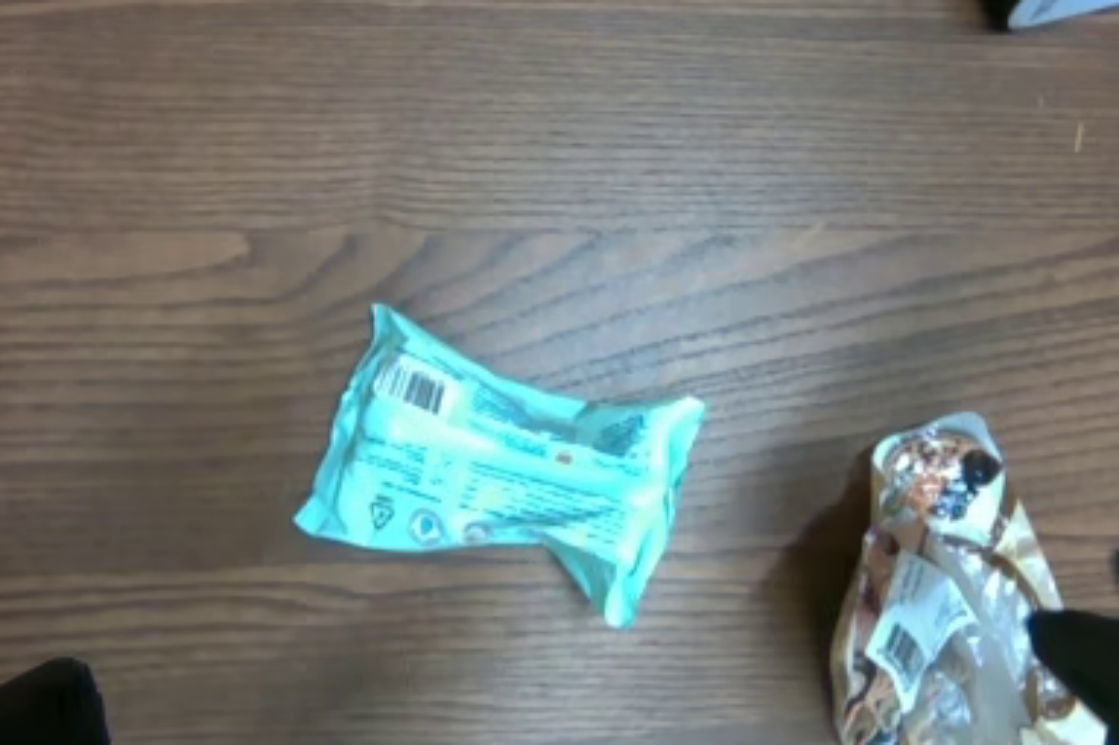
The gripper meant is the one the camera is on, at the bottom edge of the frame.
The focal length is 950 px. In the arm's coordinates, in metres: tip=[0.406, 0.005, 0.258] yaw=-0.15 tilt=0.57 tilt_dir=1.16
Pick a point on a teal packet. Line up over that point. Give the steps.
Teal packet: at (474, 460)
Going straight down, the gripper lands at: (478, 542)
Error right in the image ≈ -0.001 m
Error up in the image ≈ 0.028 m
Image right, in the arm's axes = (cos(yaw), sin(yaw)) = (cos(-0.15), sin(-0.15)) = (0.989, -0.149)
Image up, in the arm's axes = (-sin(yaw), cos(yaw)) = (0.149, 0.989)
Move = error right × image right + error up × image up = -0.001 × (0.989, -0.149) + 0.028 × (0.149, 0.989) = (0.003, 0.028) m
Goal = tip + move = (0.406, 0.005) + (0.003, 0.028) = (0.409, 0.033) m
Distance to move = √(0.003² + 0.028²) = 0.028 m
Lined up before moving (within 0.02 m)? 0.028 ≥ 0.02, so no
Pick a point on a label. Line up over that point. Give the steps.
Label: at (927, 612)
Going straight down, the gripper lands at: (478, 542)
Error right in the image ≈ 0.163 m
Error up in the image ≈ -0.025 m
Image right, in the arm's axes = (cos(yaw), sin(yaw)) = (cos(-0.15), sin(-0.15)) = (0.989, -0.149)
Image up, in the arm's axes = (-sin(yaw), cos(yaw)) = (0.149, 0.989)
Move = error right × image right + error up × image up = 0.163 × (0.989, -0.149) + (-0.025) × (0.149, 0.989) = (0.157, -0.049) m
Goal = tip + move = (0.406, 0.005) + (0.157, -0.049) = (0.563, -0.044) m
Distance to move = √(0.157² + (-0.049)²) = 0.164 m
Lined up before moving (within 0.02 m)? 0.164 ≥ 0.02, so no
